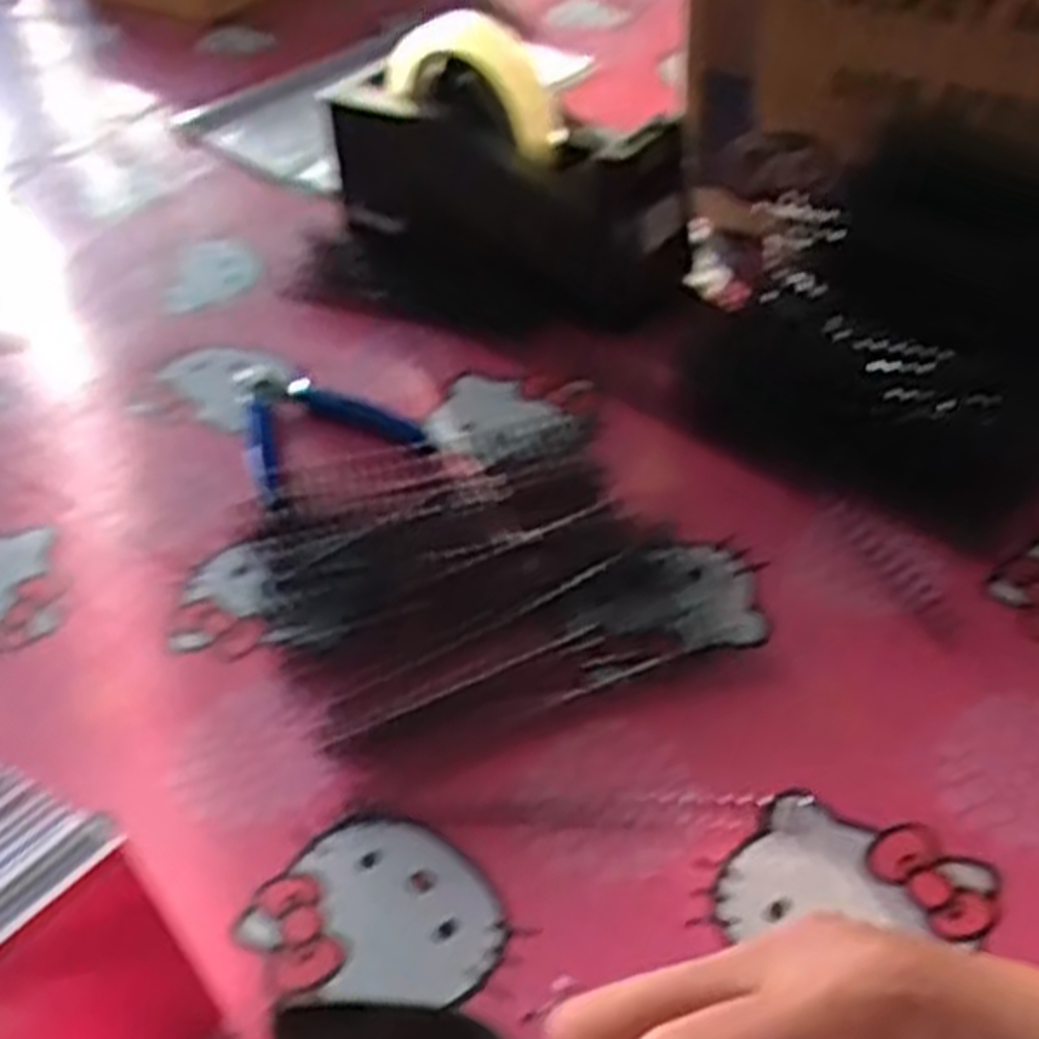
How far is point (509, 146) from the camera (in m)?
0.608
